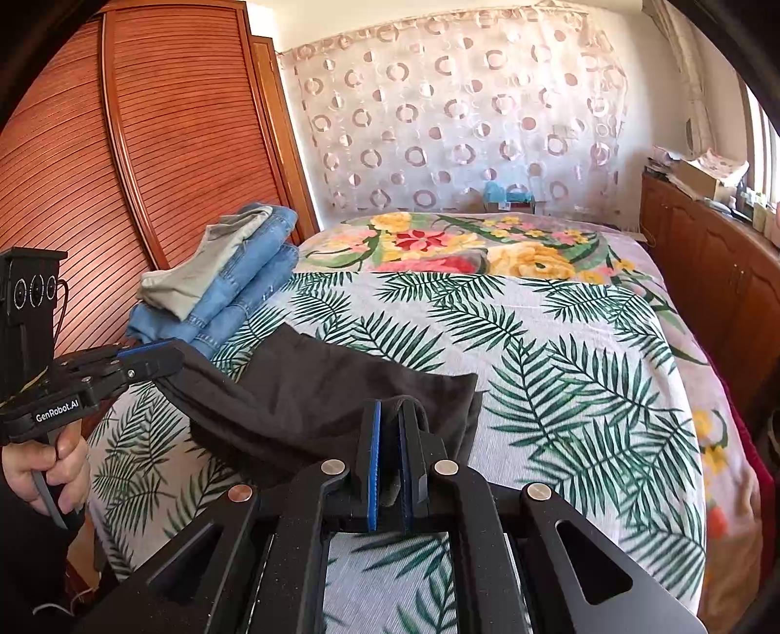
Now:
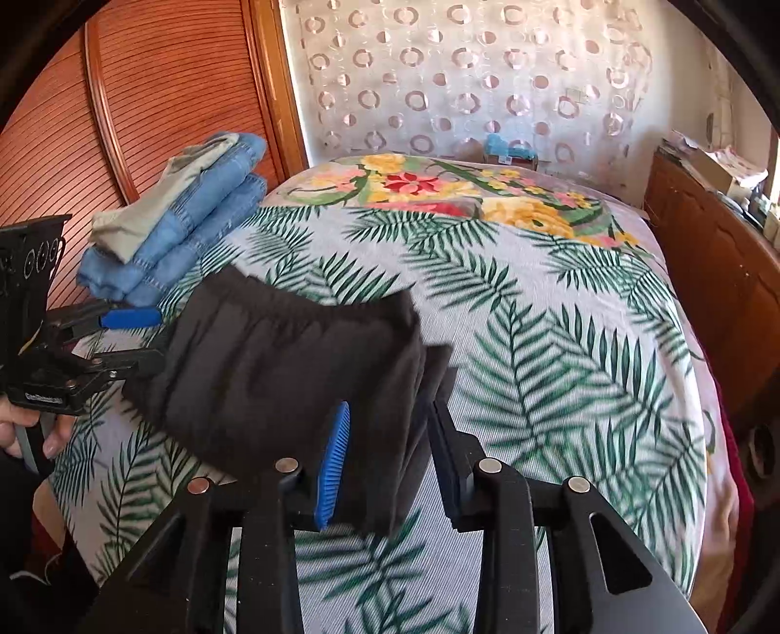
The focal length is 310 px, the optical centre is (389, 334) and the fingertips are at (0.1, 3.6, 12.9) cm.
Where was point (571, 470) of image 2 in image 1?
[578, 455]
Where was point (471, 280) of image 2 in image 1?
[486, 326]
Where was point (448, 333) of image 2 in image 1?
[473, 368]
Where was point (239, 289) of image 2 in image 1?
[296, 346]
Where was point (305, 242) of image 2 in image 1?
[345, 304]
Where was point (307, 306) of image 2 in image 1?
[358, 356]
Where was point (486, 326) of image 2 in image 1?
[501, 359]
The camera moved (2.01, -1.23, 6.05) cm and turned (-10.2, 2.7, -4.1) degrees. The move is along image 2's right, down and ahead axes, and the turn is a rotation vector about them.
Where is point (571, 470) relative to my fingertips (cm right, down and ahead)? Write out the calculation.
In image 1: (578, 455)
Lens distortion: too large to triangulate
Depth by eye ≈ 13.4 cm
Right of the camera ≈ 9.8 cm
Down from the camera ≈ 7.3 cm
From the fingertips = (right, down, depth) - fingertips = (9.8, 7.3, 13.4) - (0.1, 3.6, 12.9) = (9.7, 3.7, 0.5) cm
Is that point where the fingertips would close? no
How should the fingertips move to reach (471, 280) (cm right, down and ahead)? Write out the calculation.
In image 1: (486, 326)
Lens distortion: small
Corrected for the turn = (486, 326) rotated by (10.2, -2.7, 4.1) degrees = (474, 277)
Shift in x = 474 - 471 = 3 px, too small to triangulate
Depth by eye ≈ 23.9 cm
Right of the camera ≈ 6.5 cm
Down from the camera ≈ -4.3 cm
From the fingertips = (right, down, depth) - fingertips = (6.5, -4.3, 23.9) - (0.1, 3.6, 12.9) = (6.4, -7.9, 11.0) cm
Is that point where the fingertips would close? no
